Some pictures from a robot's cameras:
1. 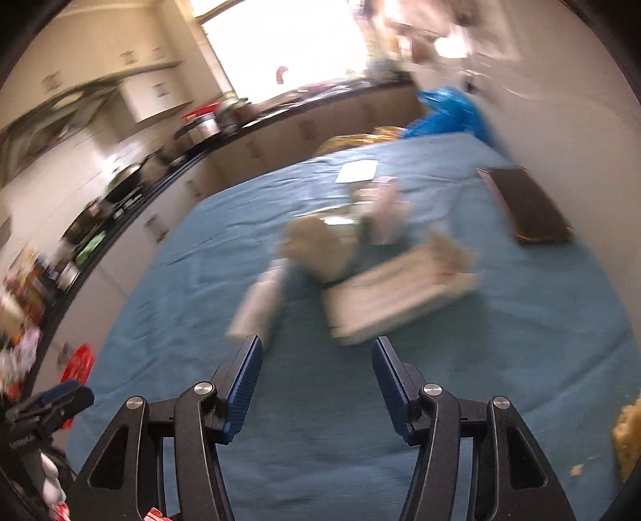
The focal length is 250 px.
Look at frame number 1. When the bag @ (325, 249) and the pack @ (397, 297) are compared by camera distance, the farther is the bag.
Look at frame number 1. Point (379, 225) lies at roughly 9.0 inches from the camera.
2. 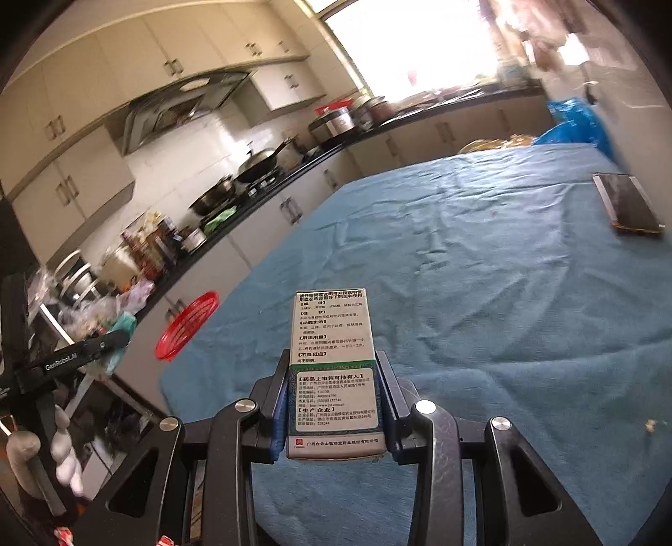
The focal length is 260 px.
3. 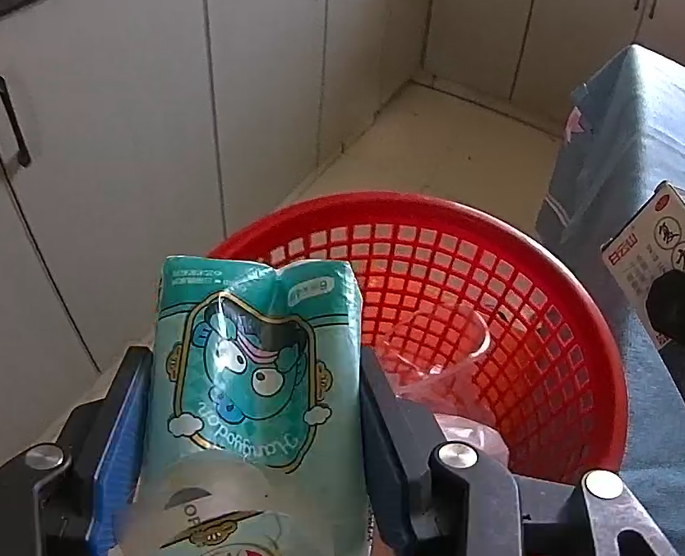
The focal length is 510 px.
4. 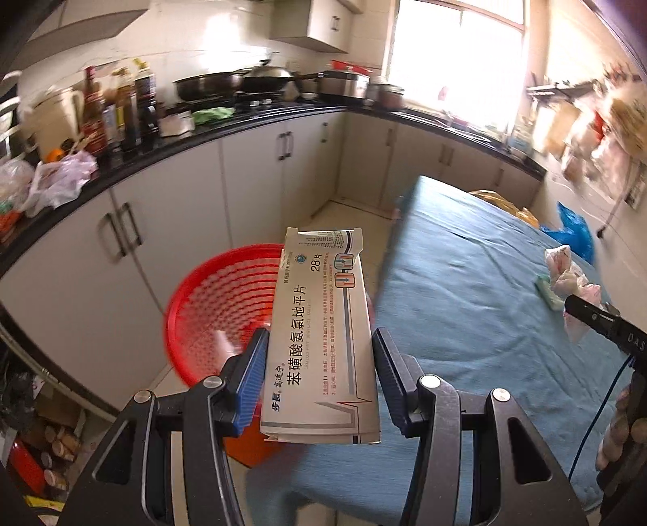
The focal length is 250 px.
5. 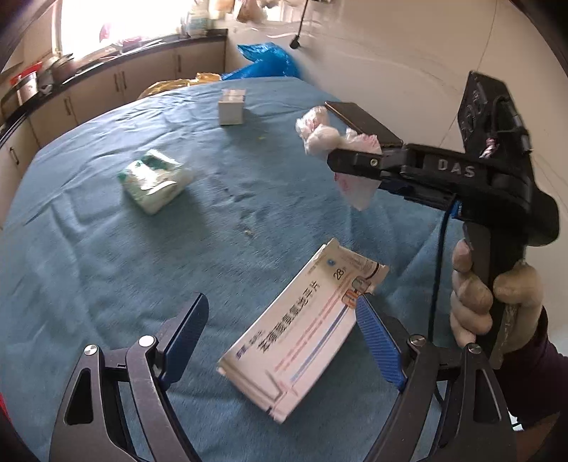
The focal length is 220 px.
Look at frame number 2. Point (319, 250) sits 17.1 inches from the camera.
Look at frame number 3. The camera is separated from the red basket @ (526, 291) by 10.1 inches.
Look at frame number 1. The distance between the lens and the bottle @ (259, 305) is 8.0 inches.
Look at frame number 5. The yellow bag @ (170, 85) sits 25.0 inches from the camera.
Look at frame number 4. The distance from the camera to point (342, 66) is 53.9 inches.
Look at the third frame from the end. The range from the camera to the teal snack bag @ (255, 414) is 4.0 inches.
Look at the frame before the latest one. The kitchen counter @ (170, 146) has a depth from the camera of 19.7 inches.
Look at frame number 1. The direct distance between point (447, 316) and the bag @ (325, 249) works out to 4.5 inches.
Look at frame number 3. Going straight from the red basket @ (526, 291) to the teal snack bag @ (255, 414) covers 7.7 inches.
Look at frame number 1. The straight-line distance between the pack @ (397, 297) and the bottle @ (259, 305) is 4.4 inches.
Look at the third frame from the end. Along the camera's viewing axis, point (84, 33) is 19.7 inches out.
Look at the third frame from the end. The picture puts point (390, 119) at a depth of 63.9 inches.
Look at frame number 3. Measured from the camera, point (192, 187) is 34.3 inches away.
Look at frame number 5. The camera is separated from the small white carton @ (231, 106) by 10.0 inches.
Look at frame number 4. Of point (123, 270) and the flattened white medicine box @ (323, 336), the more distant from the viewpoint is point (123, 270).
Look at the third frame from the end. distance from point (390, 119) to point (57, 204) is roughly 48.9 inches
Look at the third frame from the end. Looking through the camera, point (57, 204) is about 23.5 inches away.
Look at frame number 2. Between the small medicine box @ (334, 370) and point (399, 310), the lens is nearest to the small medicine box @ (334, 370).
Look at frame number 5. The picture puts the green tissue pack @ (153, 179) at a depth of 6.6 inches.
